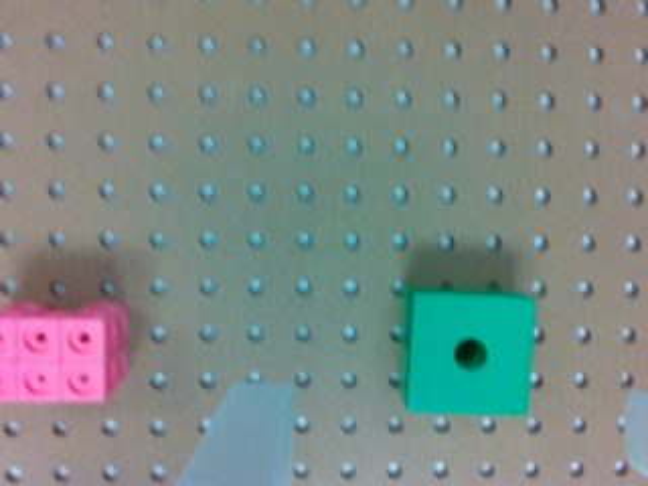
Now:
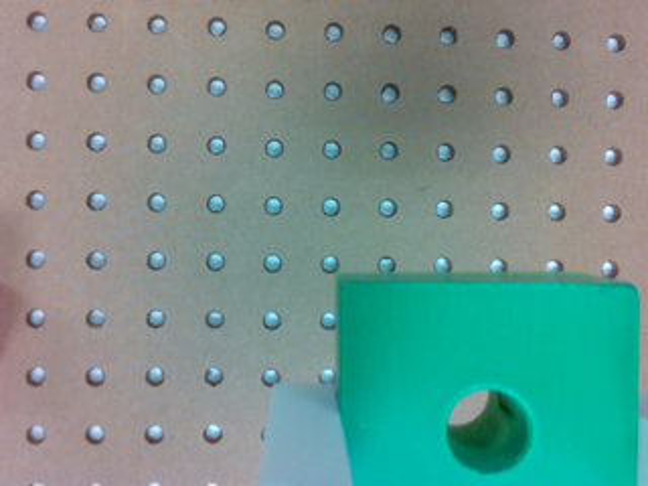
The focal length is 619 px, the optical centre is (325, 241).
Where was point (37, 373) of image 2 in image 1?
[159, 378]
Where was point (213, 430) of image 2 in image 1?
[302, 423]
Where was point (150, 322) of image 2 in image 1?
[251, 337]
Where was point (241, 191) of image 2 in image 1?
[325, 230]
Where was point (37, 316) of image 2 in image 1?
[159, 333]
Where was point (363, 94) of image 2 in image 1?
[425, 150]
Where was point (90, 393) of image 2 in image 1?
[202, 394]
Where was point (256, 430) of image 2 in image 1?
[336, 423]
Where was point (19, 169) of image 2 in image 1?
[145, 214]
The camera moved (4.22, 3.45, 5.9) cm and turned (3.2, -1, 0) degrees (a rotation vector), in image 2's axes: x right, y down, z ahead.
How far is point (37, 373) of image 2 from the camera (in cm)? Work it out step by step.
In image 1: (159, 378)
Lens distortion: small
Without the rotation = (159, 378) rotated by (-3.2, 1, 0) degrees = (168, 414)
Shift in x = 168 − 37 = 131 px
Pixels from centre = 168 − 325 = -157 px
Depth = (focal length × move right − pixels from centre × move ahead) ÷ shift = (619 × 4.22 − (-157) × 5.9) ÷ 131 = (2612.18 − (-926.3)) ÷ 131 = 3538.48 ÷ 131 = 27.0 cm
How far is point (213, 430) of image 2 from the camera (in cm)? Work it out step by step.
In image 1: (302, 423)
Lens distortion: small
Without the rotation = (302, 423) rotated by (-3.2, 1, 0) degrees = (312, 461)
Shift in x = 312 − 213 = 99 px
Pixels from centre = 312 − 325 = -13 px
Depth = (focal length × move right − pixels from centre × move ahead) ÷ shift = (619 × 4.22 − (-13) × 5.9) ÷ 99 = (2612.18 − (-76.7)) ÷ 99 = 2688.88 ÷ 99 = 27.2 cm
